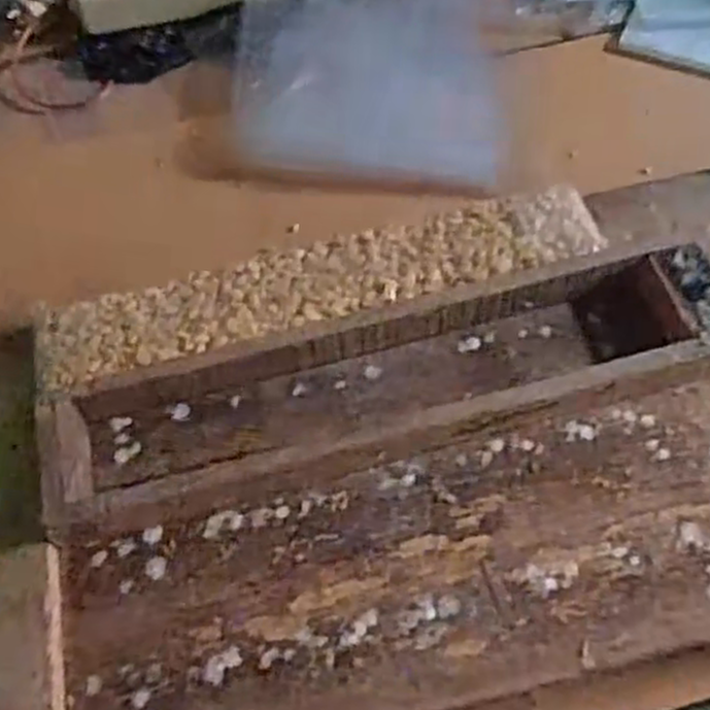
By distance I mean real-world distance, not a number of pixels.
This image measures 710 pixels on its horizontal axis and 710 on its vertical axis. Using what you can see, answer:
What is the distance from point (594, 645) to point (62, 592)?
0.292m

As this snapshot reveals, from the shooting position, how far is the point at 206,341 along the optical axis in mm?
507

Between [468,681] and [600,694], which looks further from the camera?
[600,694]

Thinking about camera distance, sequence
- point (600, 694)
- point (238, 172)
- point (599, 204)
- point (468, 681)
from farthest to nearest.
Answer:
point (238, 172) > point (599, 204) > point (600, 694) > point (468, 681)

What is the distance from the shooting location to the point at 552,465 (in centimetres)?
49.8

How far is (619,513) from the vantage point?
482mm

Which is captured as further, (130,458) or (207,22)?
(207,22)

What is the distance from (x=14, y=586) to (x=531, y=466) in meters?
0.303

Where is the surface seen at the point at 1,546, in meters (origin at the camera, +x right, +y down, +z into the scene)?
(-0.201, 0.108, 0.461)

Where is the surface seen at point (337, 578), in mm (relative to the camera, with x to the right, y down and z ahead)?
(-10, 126, 466)

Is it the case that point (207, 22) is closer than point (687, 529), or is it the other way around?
point (687, 529)

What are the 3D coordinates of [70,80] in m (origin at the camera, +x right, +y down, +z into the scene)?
(-0.272, -0.262, 0.750)

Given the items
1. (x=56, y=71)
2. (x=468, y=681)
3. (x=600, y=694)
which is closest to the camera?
(x=468, y=681)

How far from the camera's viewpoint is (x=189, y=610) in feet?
1.502

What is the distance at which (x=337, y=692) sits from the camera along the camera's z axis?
0.435 metres

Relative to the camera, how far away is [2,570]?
17.79 inches

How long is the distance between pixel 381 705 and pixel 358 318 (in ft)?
0.723

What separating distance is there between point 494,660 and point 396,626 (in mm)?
55

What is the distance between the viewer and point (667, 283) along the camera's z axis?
20.28 inches

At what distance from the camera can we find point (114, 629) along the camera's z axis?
1.482 feet

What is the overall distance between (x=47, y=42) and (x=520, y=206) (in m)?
0.504

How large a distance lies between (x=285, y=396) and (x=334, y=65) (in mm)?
351

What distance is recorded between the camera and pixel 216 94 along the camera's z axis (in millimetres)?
731
